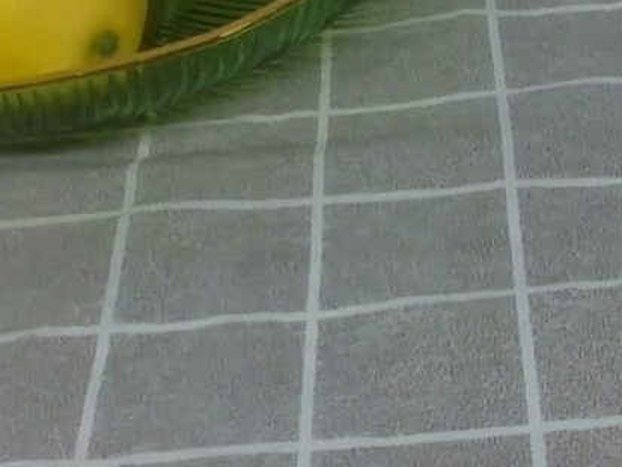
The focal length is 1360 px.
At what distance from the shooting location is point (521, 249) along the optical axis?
0.331 meters

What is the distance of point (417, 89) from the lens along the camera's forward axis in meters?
0.386

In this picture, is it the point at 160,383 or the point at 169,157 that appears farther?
the point at 169,157

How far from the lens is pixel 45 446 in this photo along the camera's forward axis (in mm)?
307

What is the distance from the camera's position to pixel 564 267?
0.324 meters

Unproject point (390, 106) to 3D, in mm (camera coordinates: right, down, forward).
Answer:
(22, -36, 381)

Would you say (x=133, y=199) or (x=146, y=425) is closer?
(x=146, y=425)

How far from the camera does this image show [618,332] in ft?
1.004

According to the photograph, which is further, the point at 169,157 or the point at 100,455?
the point at 169,157

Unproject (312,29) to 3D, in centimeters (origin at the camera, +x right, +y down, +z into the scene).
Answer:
(0.1, -5.7, 38.6)

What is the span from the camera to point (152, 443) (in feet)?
0.995

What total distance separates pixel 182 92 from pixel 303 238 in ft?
0.195

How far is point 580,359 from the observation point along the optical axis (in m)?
0.302

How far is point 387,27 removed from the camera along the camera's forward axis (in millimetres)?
411

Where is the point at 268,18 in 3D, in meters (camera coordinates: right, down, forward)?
(-0.011, -0.056, 0.361)

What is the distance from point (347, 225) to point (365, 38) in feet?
0.273

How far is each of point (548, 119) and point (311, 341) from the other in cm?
9.8

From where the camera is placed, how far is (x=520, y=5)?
0.411m

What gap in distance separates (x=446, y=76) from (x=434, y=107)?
1.5 cm

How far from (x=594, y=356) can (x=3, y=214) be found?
0.164 meters

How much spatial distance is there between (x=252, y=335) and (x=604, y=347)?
0.270 ft
